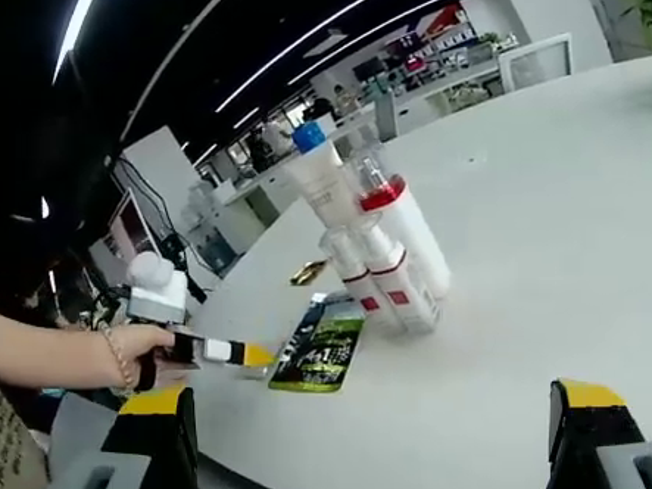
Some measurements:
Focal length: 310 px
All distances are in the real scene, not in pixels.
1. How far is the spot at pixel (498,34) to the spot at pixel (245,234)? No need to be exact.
492cm
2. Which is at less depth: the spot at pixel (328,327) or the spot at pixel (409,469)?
the spot at pixel (409,469)
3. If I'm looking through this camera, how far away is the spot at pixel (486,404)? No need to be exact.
17cm
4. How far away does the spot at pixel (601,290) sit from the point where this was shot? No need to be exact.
17cm
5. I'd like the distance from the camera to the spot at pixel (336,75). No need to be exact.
518cm
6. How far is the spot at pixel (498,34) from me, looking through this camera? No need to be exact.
352cm
